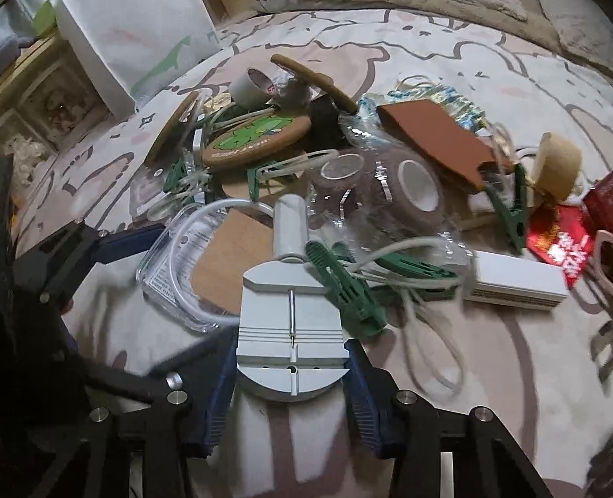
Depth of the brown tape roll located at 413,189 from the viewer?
approx. 131 mm
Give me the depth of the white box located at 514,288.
approx. 105 mm
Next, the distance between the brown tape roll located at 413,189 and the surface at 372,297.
approx. 59 mm
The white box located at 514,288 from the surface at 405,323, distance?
approx. 61 mm
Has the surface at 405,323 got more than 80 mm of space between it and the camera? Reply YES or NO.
YES
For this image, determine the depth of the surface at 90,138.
approx. 393 mm
